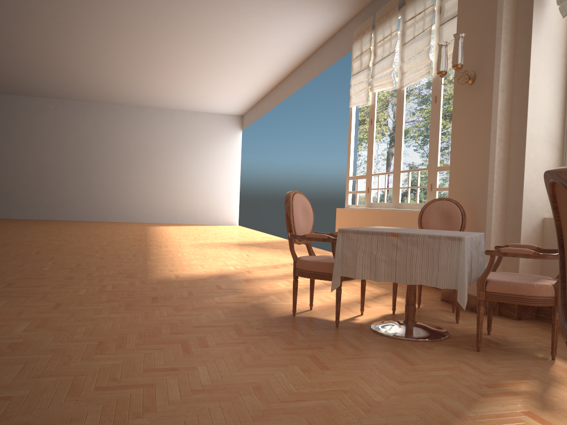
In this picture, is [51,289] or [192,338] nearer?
[192,338]

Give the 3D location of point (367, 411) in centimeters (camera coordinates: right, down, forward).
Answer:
(34, 77, 196)

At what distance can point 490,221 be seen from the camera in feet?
12.8

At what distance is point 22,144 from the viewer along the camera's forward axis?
16.0 meters

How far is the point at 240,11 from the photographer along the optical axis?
8157 mm

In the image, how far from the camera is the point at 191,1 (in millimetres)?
7855

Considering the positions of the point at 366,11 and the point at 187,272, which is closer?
the point at 187,272

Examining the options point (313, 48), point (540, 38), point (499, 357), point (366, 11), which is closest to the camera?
point (499, 357)

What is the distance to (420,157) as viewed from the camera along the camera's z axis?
231 inches

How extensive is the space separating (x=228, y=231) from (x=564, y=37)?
10.9 meters

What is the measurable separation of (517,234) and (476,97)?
1.19 meters

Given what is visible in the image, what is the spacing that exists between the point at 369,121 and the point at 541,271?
157 inches

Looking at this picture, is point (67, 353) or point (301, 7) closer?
point (67, 353)

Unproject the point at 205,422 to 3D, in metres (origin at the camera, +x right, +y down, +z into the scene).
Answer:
(-0.29, 0.75, 1.81)

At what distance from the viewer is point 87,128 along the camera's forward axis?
1647cm

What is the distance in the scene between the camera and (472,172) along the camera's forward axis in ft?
13.5

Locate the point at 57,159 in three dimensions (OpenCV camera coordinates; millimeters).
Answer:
(-7472, -1949, 16259)

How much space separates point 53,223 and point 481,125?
1340cm

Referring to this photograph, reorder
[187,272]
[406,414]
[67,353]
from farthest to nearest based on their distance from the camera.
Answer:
[187,272]
[67,353]
[406,414]

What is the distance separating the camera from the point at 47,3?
8.14 metres

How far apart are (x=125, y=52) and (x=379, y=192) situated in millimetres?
6928

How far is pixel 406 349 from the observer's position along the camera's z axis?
2.87 meters

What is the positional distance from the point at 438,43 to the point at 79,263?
4.70 m
